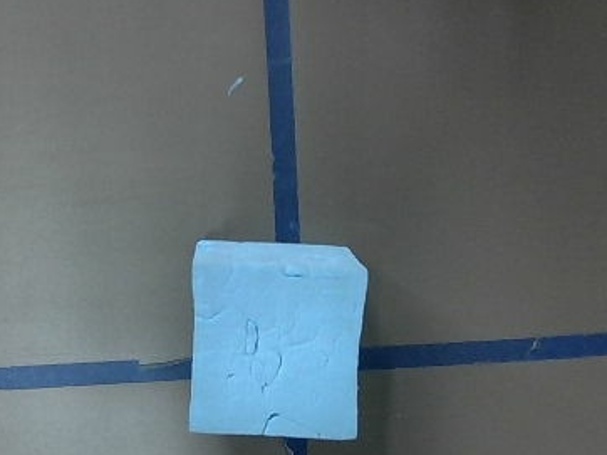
(1) How much distance separates the camera from the spot at (x=567, y=254)? Use a full sentence.
Solution: From where the picture was taken, the spot at (x=567, y=254) is about 349 mm away.
(2) Let me know the depth of the spot at (x=497, y=249). Use a full sentence.
Solution: The distance from the camera to the spot at (x=497, y=249) is 346 mm.
(3) the depth at the spot at (x=337, y=407)? Use a full sentence.
Solution: Along the camera's viewing axis, the spot at (x=337, y=407) is 284 mm out.
(4) The spot at (x=597, y=158) — depth? Use a full sentence.
Solution: From where the picture was taken, the spot at (x=597, y=158) is about 342 mm away.
(5) Can you tell how far the spot at (x=227, y=46) is from the camera? Use a full sentence.
Solution: From the lens, the spot at (x=227, y=46) is about 322 mm away.
(6) How far does the camera sit from the spot at (x=232, y=177)? Use a full sentence.
Solution: The camera is separated from the spot at (x=232, y=177) by 331 mm.
(7) what is distance of the spot at (x=440, y=279) to the camera
Use a full sentence.
Solution: The spot at (x=440, y=279) is at a depth of 346 mm.
